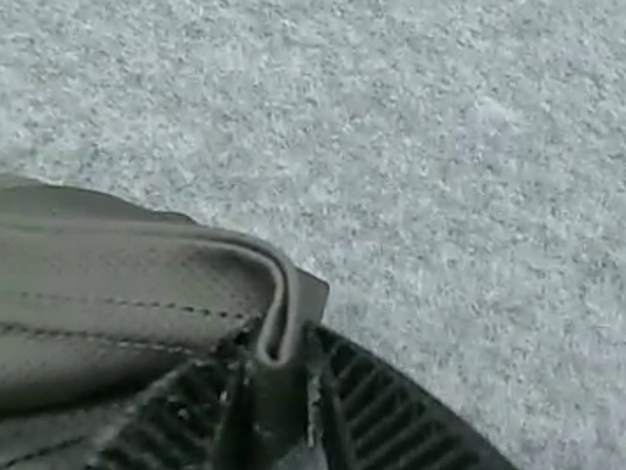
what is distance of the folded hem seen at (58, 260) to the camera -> 15.5 centimeters
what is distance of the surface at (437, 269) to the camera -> 20.4 centimeters
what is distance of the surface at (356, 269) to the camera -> 19.7 centimeters
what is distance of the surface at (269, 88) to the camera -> 22.1 centimeters
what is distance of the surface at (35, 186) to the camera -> 17.7 centimeters
